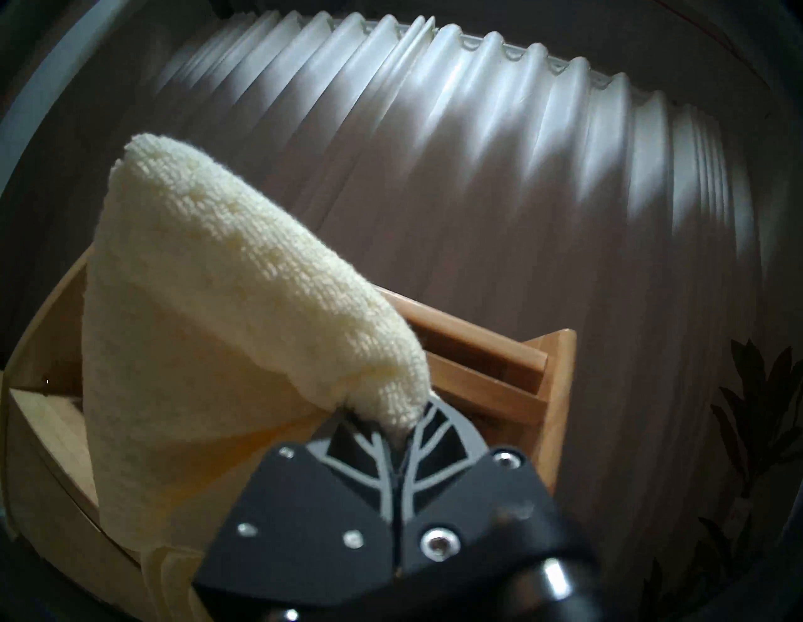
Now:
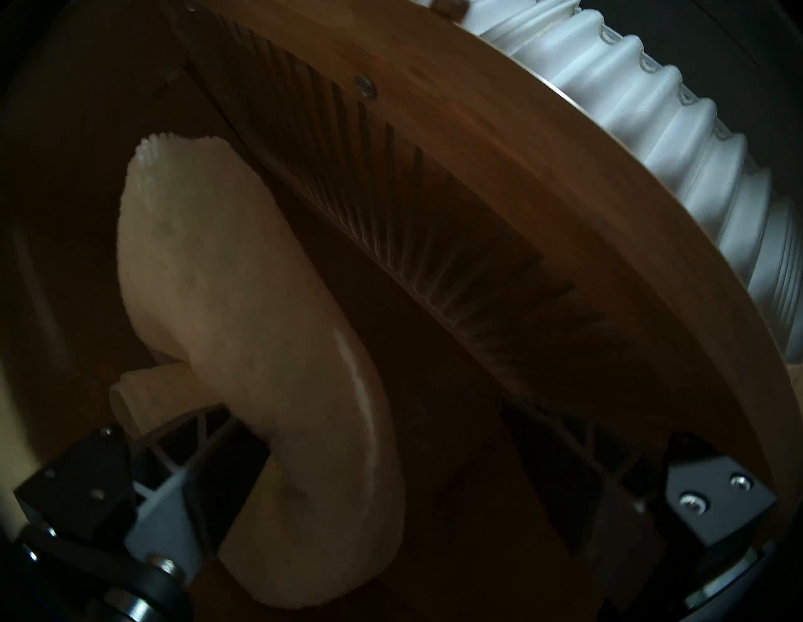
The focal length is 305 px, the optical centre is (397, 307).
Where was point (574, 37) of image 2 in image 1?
[441, 59]
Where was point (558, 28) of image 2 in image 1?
[424, 57]
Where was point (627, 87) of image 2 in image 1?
[500, 85]
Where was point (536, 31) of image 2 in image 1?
[406, 70]
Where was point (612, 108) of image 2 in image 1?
[493, 112]
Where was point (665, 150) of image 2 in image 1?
[552, 126]
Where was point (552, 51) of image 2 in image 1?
[425, 83]
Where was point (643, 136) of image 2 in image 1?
[527, 123]
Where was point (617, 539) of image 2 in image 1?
on the gripper
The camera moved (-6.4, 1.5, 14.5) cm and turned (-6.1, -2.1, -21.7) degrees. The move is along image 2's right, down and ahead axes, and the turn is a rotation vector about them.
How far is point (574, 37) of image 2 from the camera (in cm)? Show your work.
Same point in image 1: (441, 59)
Lens distortion: too large to triangulate
Estimated depth ≈ 114.4 cm
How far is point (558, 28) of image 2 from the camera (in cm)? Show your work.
Same point in image 1: (424, 57)
Lens distortion: too large to triangulate
Estimated depth ≈ 115.4 cm
